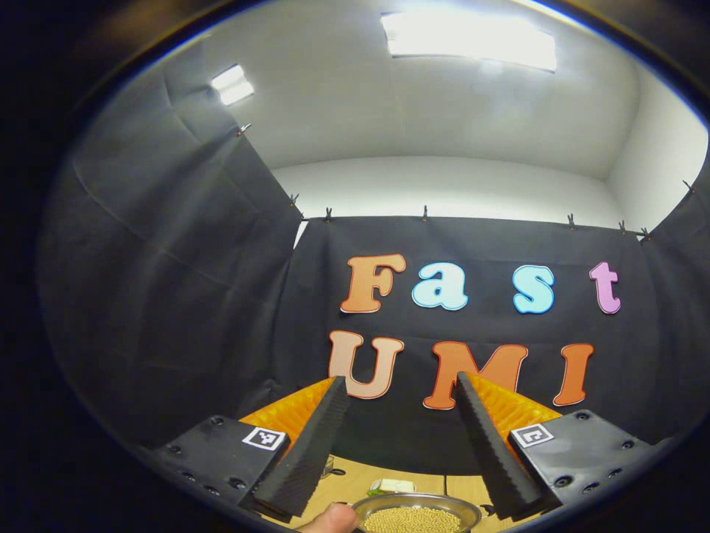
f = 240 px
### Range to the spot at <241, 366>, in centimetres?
79.2 cm

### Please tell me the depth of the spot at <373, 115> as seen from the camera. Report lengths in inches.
77.3 in

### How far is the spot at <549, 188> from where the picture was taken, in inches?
62.5 in

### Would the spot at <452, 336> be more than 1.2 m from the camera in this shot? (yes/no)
no

